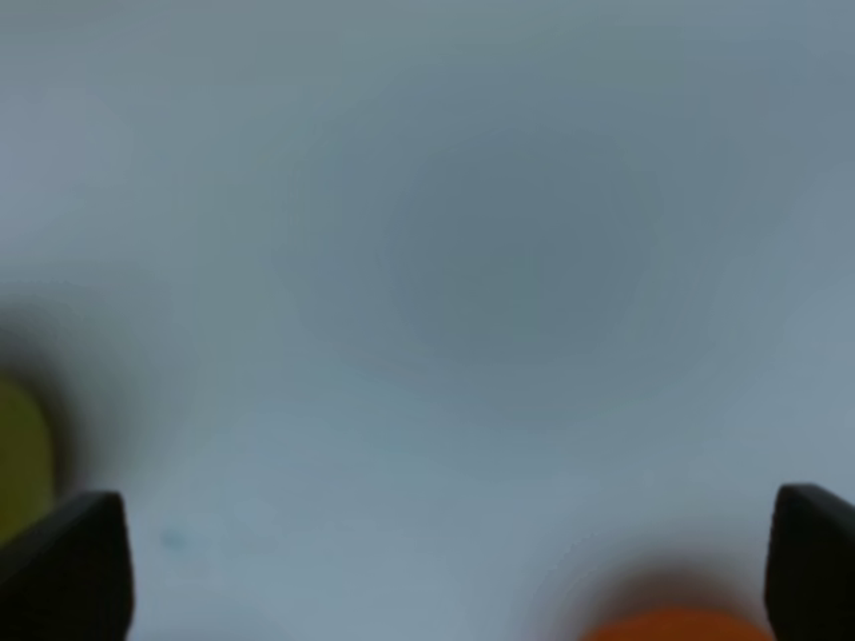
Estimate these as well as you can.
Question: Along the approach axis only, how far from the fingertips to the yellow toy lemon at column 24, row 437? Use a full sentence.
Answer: Measured along the approach axis, the fingertips are short of the yellow toy lemon at column 24, row 437 by 0.086 meters.

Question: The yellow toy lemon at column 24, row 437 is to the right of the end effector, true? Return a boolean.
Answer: False

